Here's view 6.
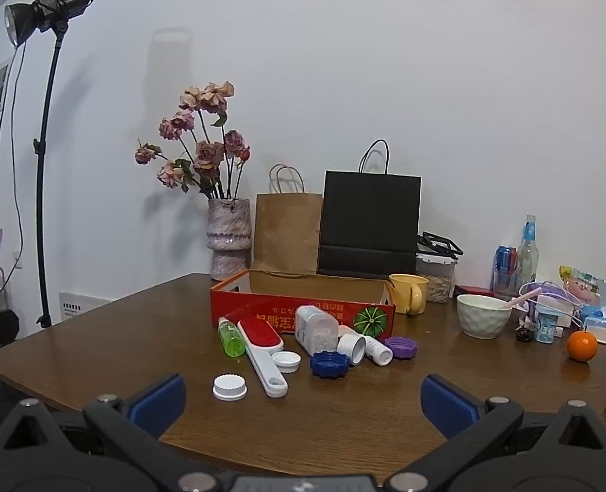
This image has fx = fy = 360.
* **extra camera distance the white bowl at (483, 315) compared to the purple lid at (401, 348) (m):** 0.089
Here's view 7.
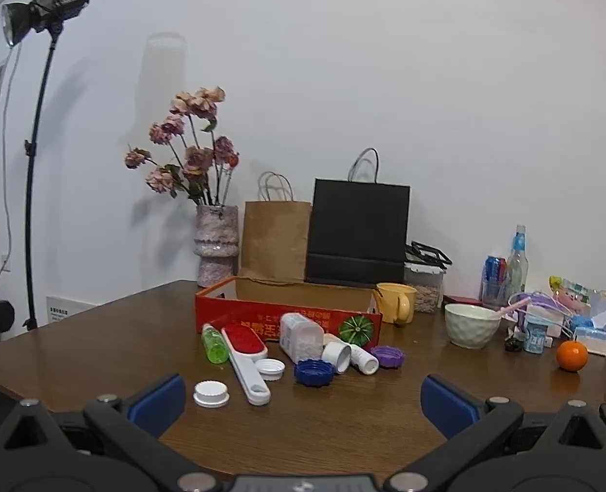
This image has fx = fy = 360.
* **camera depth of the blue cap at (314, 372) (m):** 0.457
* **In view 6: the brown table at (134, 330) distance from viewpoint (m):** 0.600
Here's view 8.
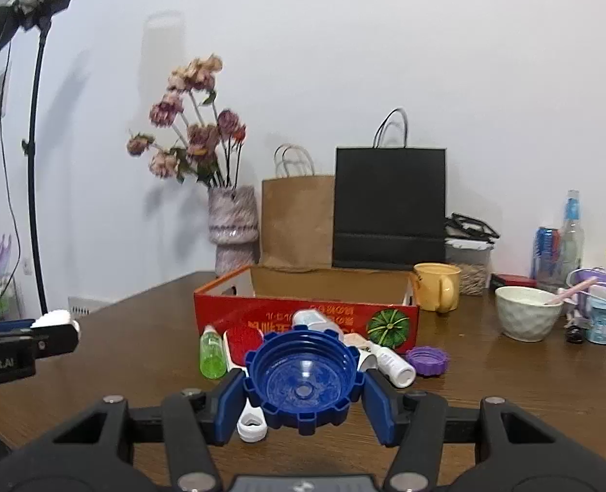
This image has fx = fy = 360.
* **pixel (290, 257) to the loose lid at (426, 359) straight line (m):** 0.550
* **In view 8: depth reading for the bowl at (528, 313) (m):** 0.465
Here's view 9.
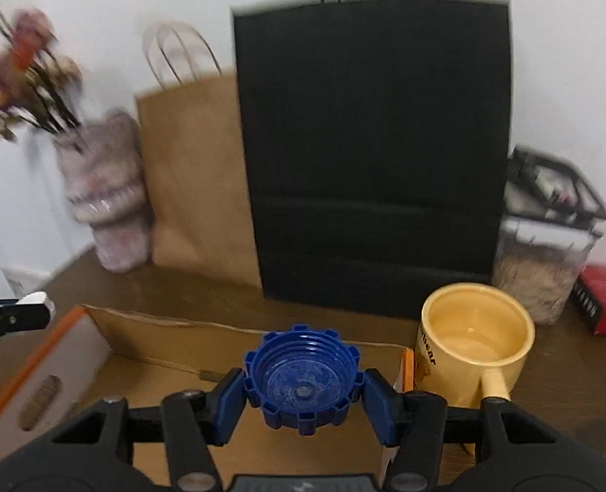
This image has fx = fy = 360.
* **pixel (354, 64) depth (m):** 0.284
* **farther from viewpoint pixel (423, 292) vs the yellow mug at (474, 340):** pixel (423, 292)
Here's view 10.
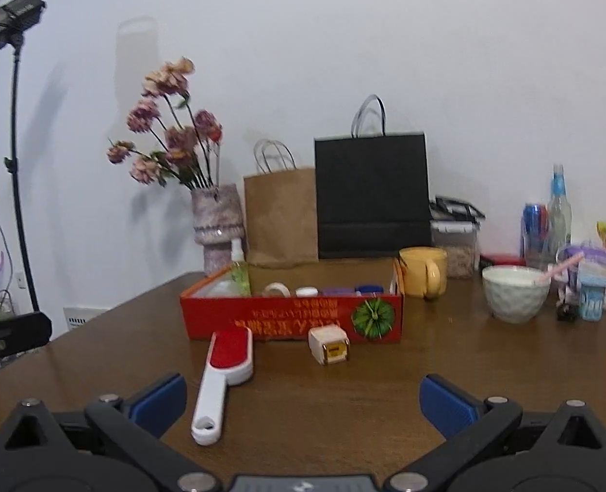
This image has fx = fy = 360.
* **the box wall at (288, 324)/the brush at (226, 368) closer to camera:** brush
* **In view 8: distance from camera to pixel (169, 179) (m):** 1.097
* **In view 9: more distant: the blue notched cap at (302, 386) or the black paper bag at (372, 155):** black paper bag
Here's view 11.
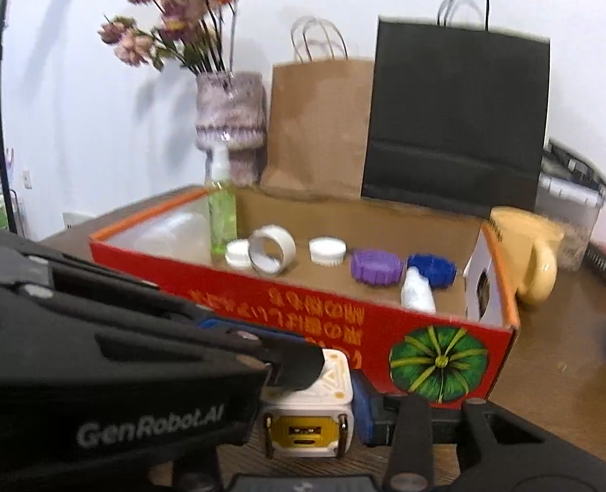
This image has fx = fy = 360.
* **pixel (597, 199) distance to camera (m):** 0.376
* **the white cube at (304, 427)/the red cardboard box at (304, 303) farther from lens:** red cardboard box
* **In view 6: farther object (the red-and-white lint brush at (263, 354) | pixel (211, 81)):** pixel (211, 81)
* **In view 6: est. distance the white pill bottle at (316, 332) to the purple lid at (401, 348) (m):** 0.136
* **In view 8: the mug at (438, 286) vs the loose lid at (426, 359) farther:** mug
